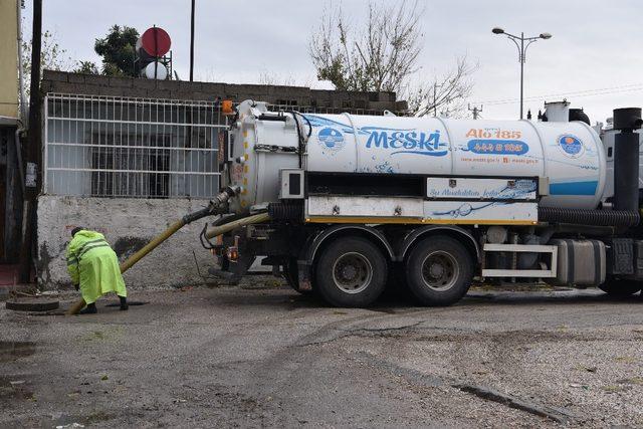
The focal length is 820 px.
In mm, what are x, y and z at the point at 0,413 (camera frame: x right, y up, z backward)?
(-2260, -1401, -5781)

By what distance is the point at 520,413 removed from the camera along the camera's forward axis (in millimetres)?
5902

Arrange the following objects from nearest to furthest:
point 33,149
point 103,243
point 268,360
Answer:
point 268,360 → point 103,243 → point 33,149

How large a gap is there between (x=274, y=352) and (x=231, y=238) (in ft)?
12.2

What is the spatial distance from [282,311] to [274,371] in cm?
413

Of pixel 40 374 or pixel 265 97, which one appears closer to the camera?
pixel 40 374

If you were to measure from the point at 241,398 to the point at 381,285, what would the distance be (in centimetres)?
557

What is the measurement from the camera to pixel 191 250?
14.7 metres

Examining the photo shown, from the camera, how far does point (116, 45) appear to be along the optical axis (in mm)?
41156

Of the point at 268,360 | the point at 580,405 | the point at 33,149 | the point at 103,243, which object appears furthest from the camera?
the point at 33,149

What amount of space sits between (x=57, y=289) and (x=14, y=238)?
384 centimetres

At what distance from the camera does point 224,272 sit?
11.8 m

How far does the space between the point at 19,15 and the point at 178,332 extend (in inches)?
379

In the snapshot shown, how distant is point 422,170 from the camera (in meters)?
11.8

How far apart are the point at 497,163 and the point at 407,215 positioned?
5.43 ft

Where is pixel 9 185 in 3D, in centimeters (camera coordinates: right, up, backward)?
(-648, 61, -1706)

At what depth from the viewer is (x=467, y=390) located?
6562mm

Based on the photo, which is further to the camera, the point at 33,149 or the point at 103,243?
the point at 33,149

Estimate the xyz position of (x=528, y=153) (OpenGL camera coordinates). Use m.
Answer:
(3.10, 0.92, -12.27)

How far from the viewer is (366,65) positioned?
2664cm

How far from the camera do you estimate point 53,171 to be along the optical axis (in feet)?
46.4

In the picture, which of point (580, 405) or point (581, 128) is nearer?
point (580, 405)

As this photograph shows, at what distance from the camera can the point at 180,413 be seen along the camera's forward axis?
19.2ft
